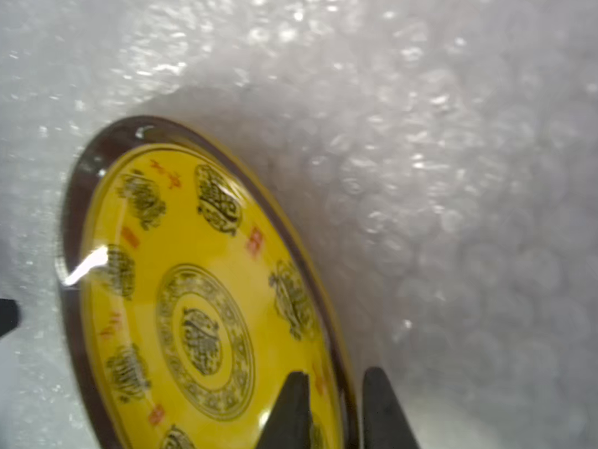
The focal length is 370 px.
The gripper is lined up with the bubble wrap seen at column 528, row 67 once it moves 0.04 meters to the right and 0.07 meters up.
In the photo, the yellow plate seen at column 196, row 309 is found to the left of the gripper.
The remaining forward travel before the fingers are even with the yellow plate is 0.04 meters.
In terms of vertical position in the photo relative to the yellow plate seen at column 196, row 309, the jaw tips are further down.
